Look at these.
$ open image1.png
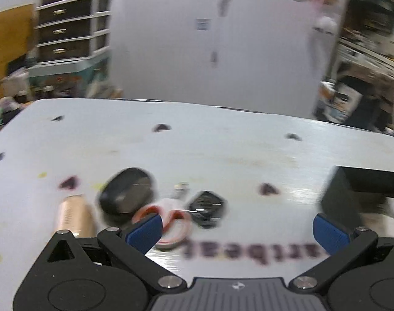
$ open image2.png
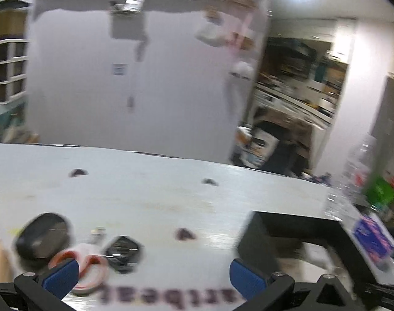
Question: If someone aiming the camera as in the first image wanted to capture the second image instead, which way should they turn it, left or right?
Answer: right

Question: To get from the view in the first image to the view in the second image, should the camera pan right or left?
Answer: right

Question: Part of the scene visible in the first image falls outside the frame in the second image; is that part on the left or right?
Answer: left

